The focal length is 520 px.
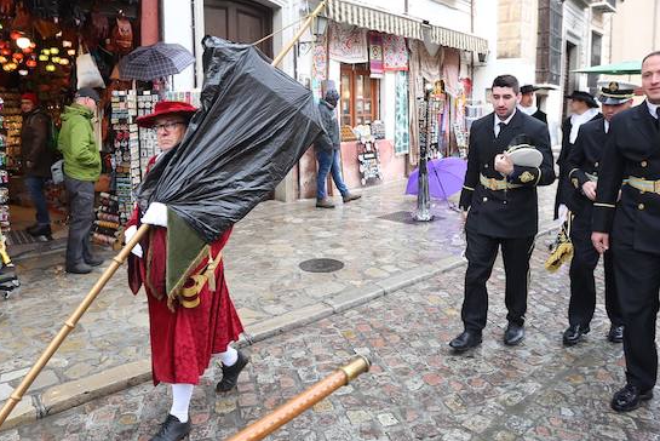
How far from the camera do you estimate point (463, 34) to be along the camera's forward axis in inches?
537

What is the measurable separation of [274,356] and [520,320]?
1943 millimetres

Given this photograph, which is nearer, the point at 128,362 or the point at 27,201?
the point at 128,362

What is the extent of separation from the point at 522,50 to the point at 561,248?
12517 mm

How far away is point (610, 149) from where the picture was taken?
3.45 m

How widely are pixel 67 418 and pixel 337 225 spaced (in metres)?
5.31

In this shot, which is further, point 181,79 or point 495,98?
point 181,79

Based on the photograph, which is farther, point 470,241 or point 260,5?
point 260,5

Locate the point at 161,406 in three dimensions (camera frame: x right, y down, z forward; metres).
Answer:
(-1.08, 1.17, 3.38)

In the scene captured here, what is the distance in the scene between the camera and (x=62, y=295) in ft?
16.9

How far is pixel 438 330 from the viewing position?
4.53m

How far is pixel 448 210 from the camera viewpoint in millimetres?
9300

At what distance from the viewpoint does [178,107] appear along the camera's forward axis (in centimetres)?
291

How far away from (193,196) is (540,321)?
11.2ft

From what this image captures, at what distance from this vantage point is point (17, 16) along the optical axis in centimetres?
592

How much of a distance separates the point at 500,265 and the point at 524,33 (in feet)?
37.3

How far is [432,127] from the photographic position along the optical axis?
41.1 ft

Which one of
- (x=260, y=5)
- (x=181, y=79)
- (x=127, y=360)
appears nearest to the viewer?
(x=127, y=360)

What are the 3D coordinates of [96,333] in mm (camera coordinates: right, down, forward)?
(-1940, 925, 4288)

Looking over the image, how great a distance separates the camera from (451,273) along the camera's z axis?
604 centimetres

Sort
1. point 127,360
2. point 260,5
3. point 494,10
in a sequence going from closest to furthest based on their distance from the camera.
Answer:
point 127,360 < point 260,5 < point 494,10

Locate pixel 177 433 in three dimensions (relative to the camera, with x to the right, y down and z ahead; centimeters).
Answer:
(-86, 118, 300)

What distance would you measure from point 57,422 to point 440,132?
495 inches
